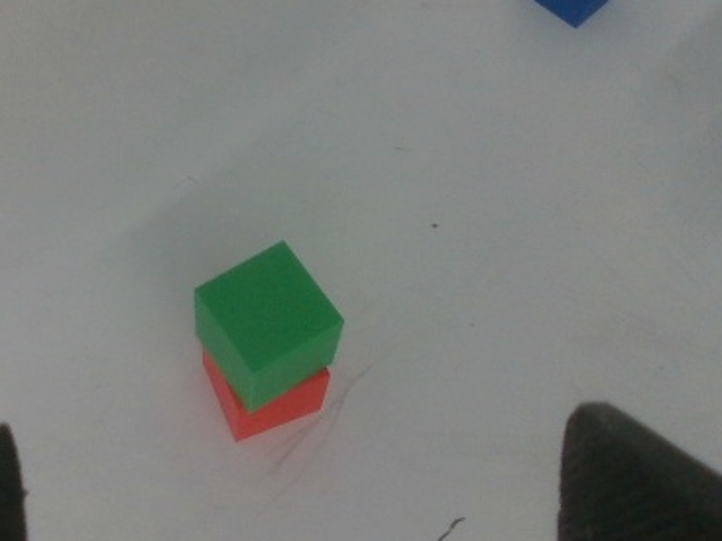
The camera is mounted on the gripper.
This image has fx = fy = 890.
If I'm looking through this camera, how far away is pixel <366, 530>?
~47.0 centimetres
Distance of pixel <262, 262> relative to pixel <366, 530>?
~15.6 centimetres
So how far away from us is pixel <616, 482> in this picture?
~10.5 centimetres
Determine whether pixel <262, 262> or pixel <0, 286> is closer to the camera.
Pixel <262, 262>
